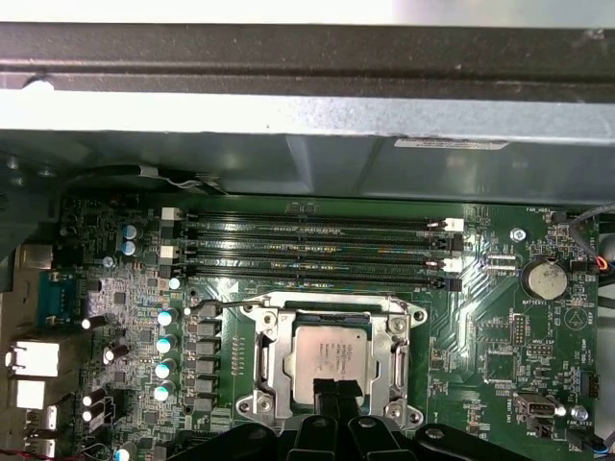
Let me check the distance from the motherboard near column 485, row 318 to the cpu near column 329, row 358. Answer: 8.8cm.
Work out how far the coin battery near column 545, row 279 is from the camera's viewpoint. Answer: 19.9cm.
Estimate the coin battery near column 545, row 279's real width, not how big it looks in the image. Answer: 2.3cm.
